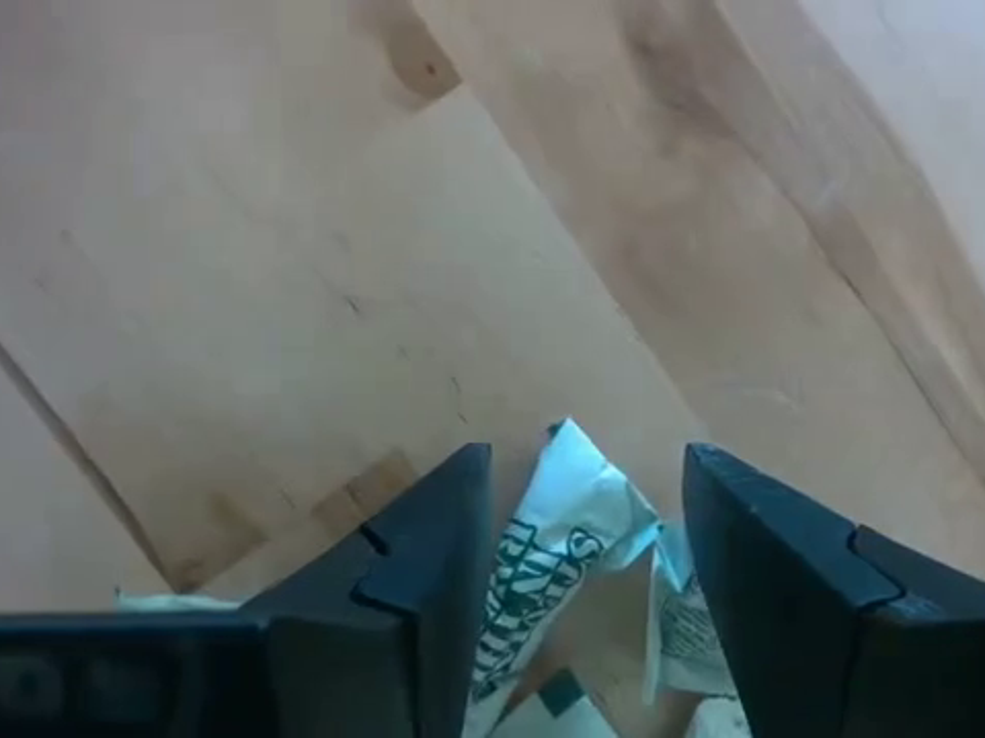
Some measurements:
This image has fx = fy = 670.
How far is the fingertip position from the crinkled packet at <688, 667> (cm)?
about 3.7 cm

